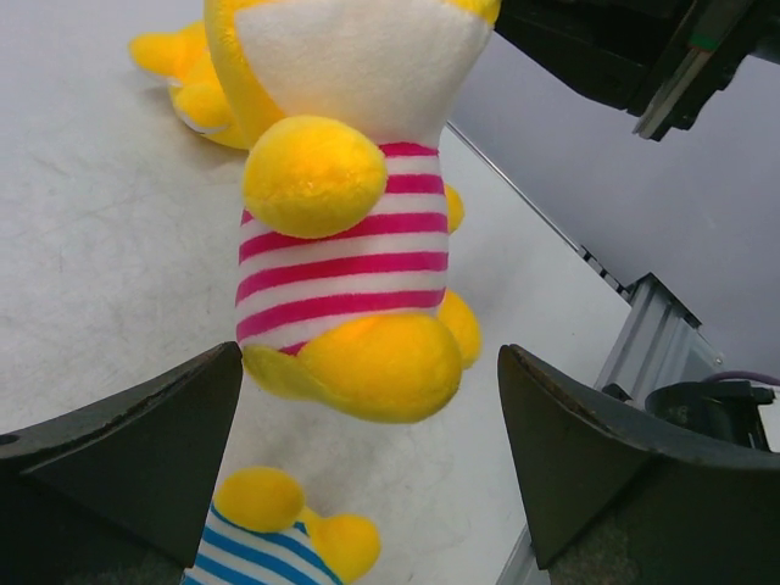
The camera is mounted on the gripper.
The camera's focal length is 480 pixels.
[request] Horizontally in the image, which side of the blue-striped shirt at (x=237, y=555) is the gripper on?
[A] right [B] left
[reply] [A]
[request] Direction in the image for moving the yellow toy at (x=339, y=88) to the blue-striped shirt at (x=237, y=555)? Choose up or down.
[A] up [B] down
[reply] [B]
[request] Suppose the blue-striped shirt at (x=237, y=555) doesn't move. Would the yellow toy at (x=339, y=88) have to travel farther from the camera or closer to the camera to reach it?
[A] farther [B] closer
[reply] [A]
